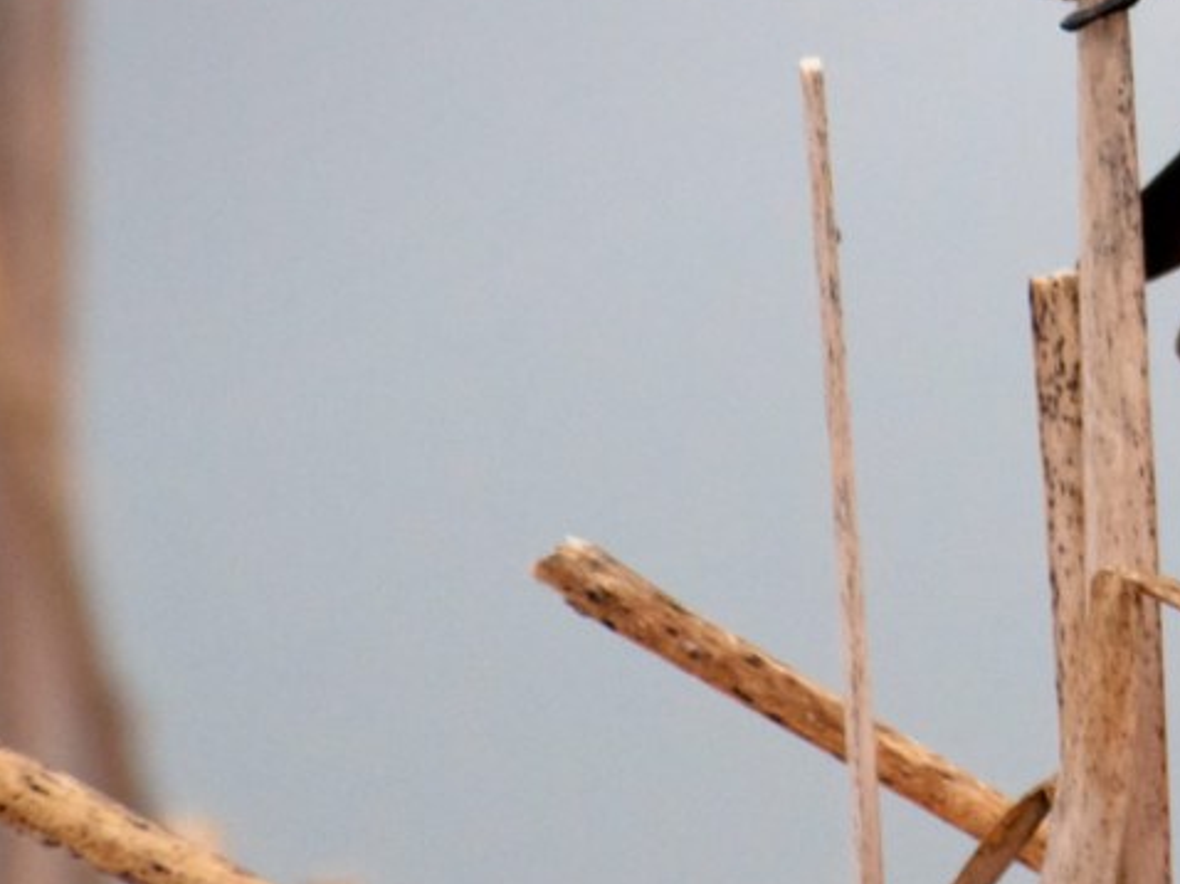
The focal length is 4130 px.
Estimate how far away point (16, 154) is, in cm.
64.1
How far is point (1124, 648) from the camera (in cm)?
57.7
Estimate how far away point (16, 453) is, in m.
0.64
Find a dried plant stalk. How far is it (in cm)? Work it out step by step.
Pixel: (766, 687)
Endpoints: (544, 556), (1042, 848)
Size in pixels = √((1042 − 544)² + (848 − 556)²) = 577 px
Actual size ≈ 8.8 cm
Distance from the camera = focal length × actual size / size in pixels = 4130 × 8.8 / 577 = 63.0 cm
